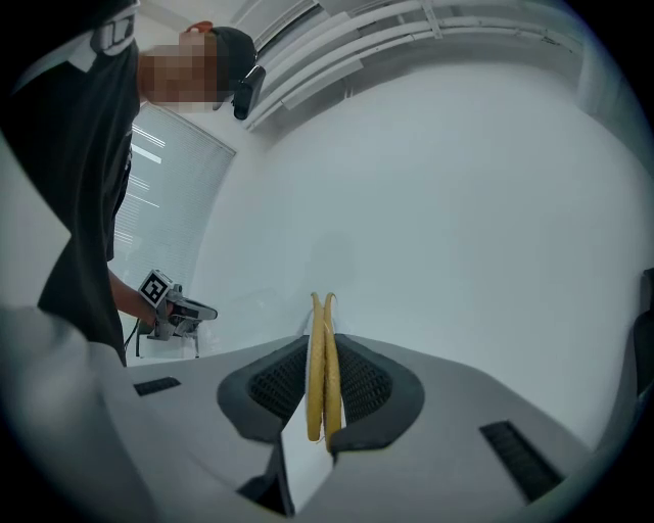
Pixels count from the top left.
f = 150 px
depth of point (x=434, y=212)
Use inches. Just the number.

17.1

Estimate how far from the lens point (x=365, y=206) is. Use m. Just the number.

0.594

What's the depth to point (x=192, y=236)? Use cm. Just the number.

103.2

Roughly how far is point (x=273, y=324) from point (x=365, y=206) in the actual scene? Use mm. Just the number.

681

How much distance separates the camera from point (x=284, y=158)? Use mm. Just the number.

1163

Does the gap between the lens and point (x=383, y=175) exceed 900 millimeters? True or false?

false

